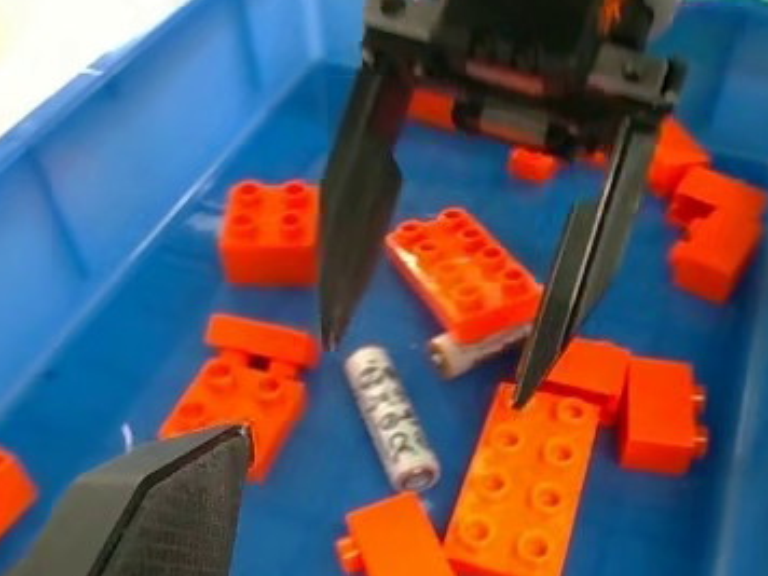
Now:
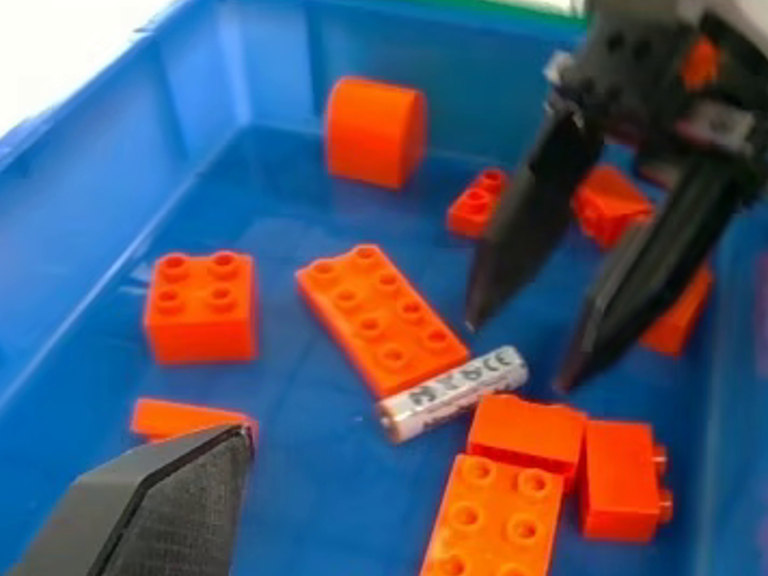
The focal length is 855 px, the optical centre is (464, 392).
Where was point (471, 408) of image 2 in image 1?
[520, 341]
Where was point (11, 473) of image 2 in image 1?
[95, 375]
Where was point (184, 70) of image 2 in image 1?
[262, 5]
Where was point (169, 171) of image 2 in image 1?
[244, 102]
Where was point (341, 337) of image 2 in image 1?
[403, 267]
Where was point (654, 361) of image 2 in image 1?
[700, 307]
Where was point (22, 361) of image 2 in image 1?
[106, 273]
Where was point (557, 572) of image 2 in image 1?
[594, 495]
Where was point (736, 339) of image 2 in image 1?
out of view
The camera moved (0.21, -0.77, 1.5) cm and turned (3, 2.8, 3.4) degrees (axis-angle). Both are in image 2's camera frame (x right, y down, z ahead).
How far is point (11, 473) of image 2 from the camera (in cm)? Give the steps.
Same point in image 1: (95, 375)
Lens distortion: small
With the camera's turn undone = (95, 375) rotated by (-3, -2.8, -3.4) degrees = (45, 444)
Parallax in x = 45 − 11 = 34 px
Pixels from centre = 45 − 464 = -419 px
Depth = (focal length × move right − pixels from centre × move ahead) / parallax = (855 × 0.21 − (-419) × 1.5) / 34 = (179.55 − (-628.5)) / 34 = 808.05 / 34 = 23.8 cm
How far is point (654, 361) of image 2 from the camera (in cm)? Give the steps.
Same point in image 1: (700, 307)
Lens distortion: small
With the camera's turn undone = (700, 307) rotated by (-3, -2.8, -3.4) degrees = (651, 340)
Parallax in y = 340 − 361 = -21 px
Pixels from centre = 340 − 392 = -52 px
Depth = (focal length × move down − pixels from centre × move ahead) / parallax = (855 × (-0.77) − (-52) × 1.5) / (-21) = (-658.35 − (-78)) / (-21) = -580.35 / (-21) = 27.6 cm
